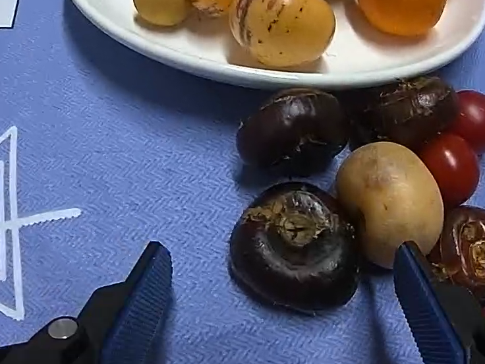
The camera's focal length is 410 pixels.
The dark round fruit at (296, 246) less wide than 10 cm?
Answer: yes
In this image, which is closer: the blue tablecloth at (151, 157) or the pale yellow fruit at (389, 201)?
Answer: the pale yellow fruit
What is the distance between the camera and the white plate at (474, 25)?
Answer: 18.5 cm
